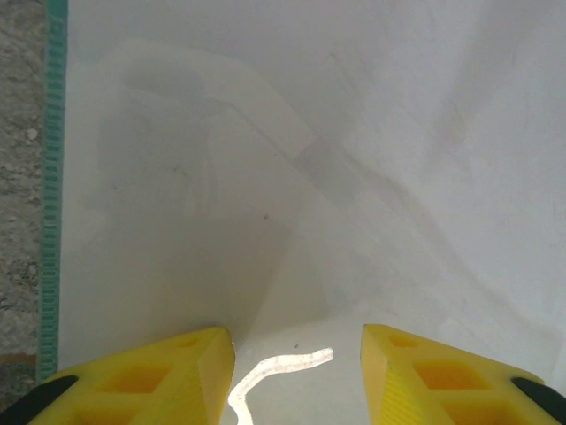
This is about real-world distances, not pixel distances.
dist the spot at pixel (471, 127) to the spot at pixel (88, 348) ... 0.124 m.
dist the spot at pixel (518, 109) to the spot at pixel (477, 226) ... 0.042 m.
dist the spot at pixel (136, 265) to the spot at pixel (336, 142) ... 0.059 m.
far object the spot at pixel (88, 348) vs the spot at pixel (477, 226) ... The spot at pixel (477, 226).
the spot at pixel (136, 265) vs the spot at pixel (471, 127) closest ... The spot at pixel (136, 265).
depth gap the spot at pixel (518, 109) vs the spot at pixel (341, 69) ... 0.027 m.
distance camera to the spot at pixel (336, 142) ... 0.093 m.
